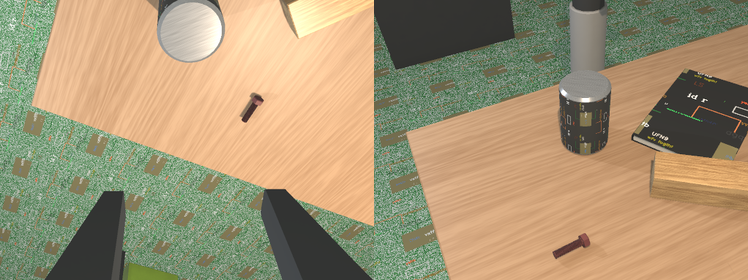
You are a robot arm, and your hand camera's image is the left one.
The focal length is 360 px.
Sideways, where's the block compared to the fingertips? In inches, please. Estimate: 7.6 inches to the right.
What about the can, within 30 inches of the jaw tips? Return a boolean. True
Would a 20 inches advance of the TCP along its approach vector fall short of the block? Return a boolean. False
